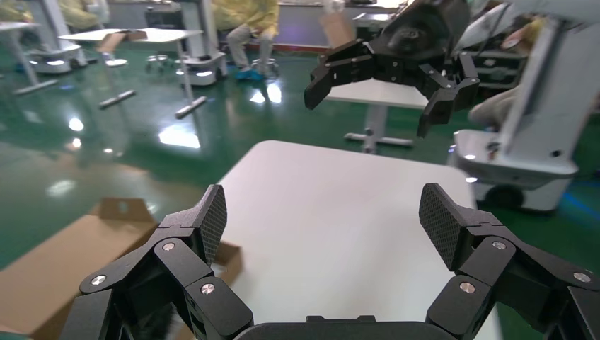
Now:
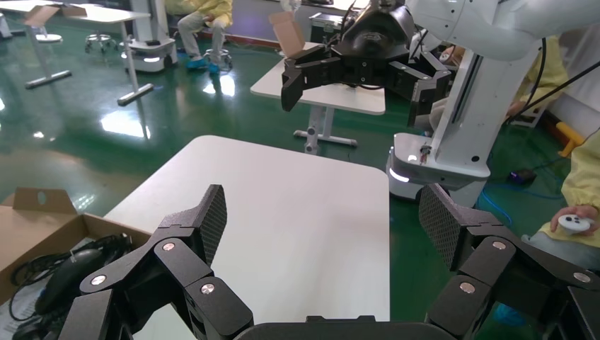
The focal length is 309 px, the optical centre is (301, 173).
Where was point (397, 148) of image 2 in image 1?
[460, 146]
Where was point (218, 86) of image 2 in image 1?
[266, 94]
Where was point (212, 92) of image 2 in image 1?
[261, 101]
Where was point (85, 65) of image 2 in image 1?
[147, 84]
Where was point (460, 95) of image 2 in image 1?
[535, 84]
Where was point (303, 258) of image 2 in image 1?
[385, 267]
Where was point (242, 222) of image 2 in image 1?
[313, 228]
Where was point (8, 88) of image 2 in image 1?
[84, 110]
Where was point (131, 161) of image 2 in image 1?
[190, 170]
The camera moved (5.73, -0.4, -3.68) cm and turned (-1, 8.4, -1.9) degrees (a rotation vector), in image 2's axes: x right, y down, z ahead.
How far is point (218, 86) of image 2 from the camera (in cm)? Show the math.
Same point in image 1: (266, 94)
Lens distortion: small
Corrected for the turn = (266, 94) rotated by (1, -8.4, 1.9) degrees = (222, 84)
Shift in x = 222 - 218 = 4 px, too small to triangulate
Estimated depth ≈ 340.1 cm
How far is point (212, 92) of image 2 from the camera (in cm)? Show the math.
Same point in image 1: (261, 101)
Lens distortion: small
Corrected for the turn = (261, 101) rotated by (1, -8.4, 1.9) degrees = (216, 91)
Shift in x = 216 - 212 = 4 px, too small to triangulate
Estimated depth ≈ 322.6 cm
